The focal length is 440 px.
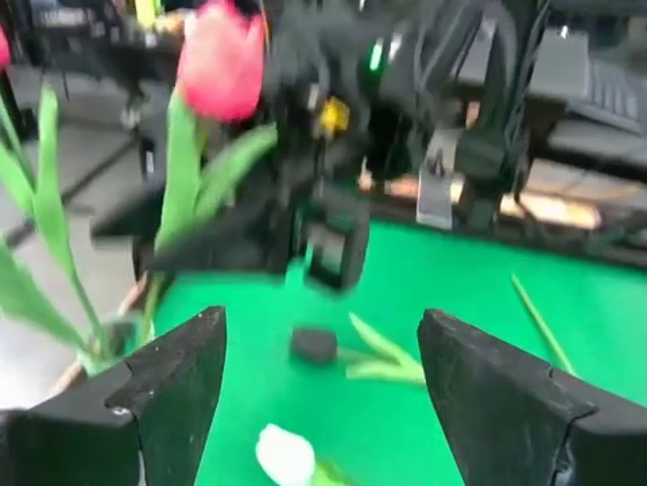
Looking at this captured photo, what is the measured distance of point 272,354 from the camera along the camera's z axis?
0.457 meters

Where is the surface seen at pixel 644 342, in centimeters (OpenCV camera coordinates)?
(36.9, 11.5, 53.1)

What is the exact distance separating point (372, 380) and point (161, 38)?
215.3 cm

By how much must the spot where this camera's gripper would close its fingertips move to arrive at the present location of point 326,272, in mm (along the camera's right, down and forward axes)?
(1, -3, 151)

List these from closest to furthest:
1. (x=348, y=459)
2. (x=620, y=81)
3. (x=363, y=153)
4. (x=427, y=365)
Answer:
1. (x=427, y=365)
2. (x=363, y=153)
3. (x=348, y=459)
4. (x=620, y=81)

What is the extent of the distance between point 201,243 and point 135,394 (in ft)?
0.565

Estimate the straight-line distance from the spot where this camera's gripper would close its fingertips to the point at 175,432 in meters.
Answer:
0.050

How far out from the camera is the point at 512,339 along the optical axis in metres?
0.512

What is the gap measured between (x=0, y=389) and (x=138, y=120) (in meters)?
2.395

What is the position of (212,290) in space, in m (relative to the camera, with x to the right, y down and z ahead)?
(-0.136, 0.058, 0.524)

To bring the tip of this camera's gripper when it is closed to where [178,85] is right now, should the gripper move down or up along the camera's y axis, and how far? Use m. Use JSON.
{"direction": "up", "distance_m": 0.097}

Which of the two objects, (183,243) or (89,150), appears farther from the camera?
(89,150)

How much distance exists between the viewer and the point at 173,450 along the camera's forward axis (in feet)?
0.219

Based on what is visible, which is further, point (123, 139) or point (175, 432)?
point (123, 139)

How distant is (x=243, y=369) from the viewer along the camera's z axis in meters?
0.437

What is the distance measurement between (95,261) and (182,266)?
6.621ft

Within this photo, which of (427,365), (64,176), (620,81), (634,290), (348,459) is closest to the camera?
(427,365)

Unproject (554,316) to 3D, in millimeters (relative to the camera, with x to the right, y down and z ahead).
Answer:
(278, 89, 549)

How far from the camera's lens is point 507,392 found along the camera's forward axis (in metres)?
0.076

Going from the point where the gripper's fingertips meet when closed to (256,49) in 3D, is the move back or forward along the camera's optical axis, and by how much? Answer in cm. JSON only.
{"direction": "forward", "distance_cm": 9.3}

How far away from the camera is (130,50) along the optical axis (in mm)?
2023

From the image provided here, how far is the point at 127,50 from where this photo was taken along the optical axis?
203.4cm

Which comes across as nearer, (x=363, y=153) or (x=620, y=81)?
(x=363, y=153)

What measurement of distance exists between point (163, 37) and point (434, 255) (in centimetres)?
200.1

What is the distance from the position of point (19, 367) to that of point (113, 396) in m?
1.815

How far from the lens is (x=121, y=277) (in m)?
1.897

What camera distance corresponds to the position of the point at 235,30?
19.6 cm
